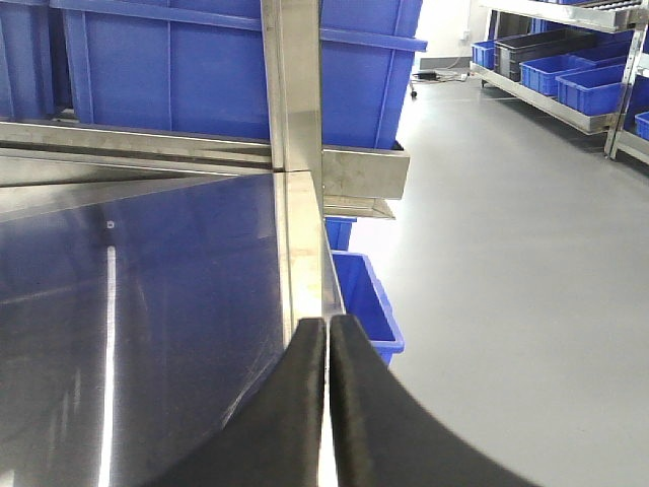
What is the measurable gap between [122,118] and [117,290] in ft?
1.217

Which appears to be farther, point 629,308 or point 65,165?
point 629,308

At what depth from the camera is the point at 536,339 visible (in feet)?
5.018

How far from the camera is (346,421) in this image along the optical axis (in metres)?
0.077

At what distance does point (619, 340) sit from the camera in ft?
4.992

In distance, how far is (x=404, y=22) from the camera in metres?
0.676

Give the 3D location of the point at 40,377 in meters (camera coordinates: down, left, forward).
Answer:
(0.094, 0.175, 0.313)

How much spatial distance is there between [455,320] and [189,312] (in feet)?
4.478

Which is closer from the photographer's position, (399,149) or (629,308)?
(399,149)

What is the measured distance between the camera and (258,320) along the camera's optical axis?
1.201 ft

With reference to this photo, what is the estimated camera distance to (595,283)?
179.2 centimetres

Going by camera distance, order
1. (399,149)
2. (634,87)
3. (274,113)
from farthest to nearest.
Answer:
(634,87) → (399,149) → (274,113)

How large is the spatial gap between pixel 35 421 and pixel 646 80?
3198 millimetres

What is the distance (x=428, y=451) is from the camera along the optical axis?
2.56 inches

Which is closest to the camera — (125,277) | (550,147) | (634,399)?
(125,277)

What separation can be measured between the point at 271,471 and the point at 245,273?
1.211 ft

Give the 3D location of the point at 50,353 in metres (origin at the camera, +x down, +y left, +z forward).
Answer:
(0.084, 0.179, 0.334)

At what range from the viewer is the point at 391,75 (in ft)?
2.311

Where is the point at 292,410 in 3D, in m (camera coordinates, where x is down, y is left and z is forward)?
(0.028, 0.005, 0.077)

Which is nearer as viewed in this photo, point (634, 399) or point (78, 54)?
point (78, 54)

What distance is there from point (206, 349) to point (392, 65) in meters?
0.502

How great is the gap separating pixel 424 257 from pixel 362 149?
1306mm

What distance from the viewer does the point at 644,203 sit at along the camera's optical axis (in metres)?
2.364
